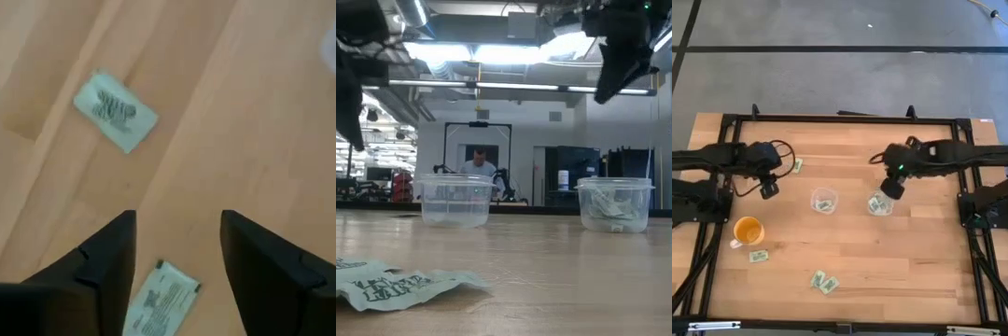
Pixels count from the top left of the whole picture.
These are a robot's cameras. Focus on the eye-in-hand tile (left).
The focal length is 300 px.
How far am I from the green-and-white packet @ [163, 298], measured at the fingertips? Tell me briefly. The Euclidean distance from the gripper fingertips to the green-and-white packet @ [163, 298] is 11.3cm.
